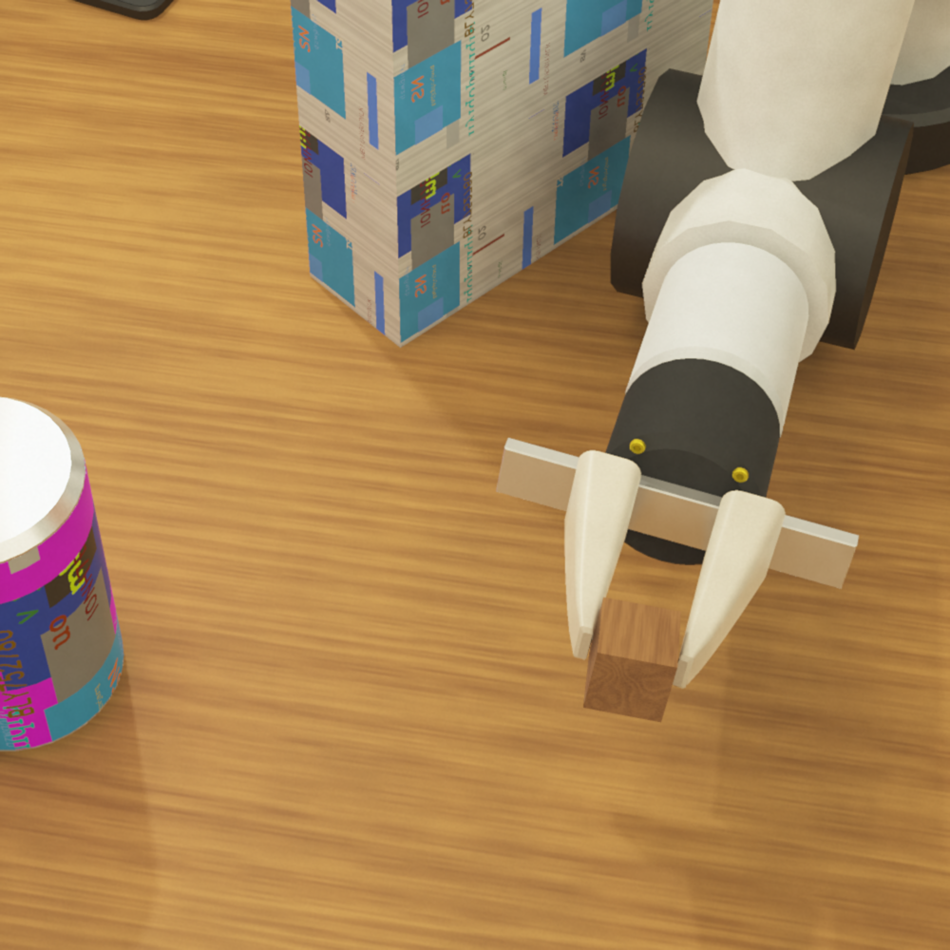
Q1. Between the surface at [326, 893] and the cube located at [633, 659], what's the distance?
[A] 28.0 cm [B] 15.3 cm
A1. B

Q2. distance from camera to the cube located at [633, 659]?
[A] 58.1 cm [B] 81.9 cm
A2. A

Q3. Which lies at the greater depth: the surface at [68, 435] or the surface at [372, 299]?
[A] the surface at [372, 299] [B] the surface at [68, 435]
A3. A

